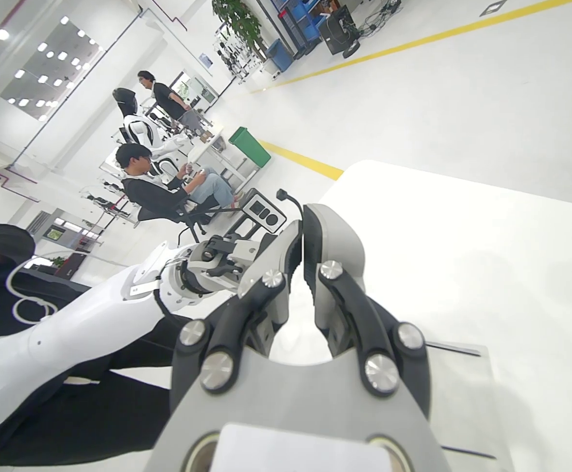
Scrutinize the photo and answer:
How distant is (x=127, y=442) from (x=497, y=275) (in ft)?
2.98

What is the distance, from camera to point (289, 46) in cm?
411.2

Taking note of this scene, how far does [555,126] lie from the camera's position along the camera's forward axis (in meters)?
0.81

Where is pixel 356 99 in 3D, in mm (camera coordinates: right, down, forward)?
(715, -1386, 2018)

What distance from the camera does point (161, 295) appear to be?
1.022 ft

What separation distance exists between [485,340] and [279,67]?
221.21 inches

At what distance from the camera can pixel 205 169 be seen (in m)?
2.22

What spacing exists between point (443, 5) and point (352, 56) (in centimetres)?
105.7

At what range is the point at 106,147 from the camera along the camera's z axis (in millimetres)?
5088

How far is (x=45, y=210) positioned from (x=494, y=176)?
7.15 m

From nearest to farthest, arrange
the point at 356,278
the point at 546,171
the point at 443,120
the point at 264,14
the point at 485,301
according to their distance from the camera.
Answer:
the point at 356,278
the point at 485,301
the point at 546,171
the point at 443,120
the point at 264,14

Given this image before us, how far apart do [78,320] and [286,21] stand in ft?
17.79

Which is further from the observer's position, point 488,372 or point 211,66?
point 211,66

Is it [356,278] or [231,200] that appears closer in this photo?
[356,278]

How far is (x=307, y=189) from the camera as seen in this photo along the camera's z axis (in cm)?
182.8

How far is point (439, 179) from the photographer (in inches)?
13.70

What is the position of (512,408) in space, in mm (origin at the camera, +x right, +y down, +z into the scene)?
(205, 155, 194)

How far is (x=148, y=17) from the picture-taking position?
14.829ft

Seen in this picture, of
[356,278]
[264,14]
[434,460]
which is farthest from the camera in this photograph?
[264,14]

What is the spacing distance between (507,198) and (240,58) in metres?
6.34

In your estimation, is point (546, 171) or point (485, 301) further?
point (546, 171)

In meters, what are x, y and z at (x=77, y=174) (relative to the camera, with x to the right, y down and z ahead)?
(-4.542, -1.401, 5.010)

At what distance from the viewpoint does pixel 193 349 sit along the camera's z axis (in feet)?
0.23
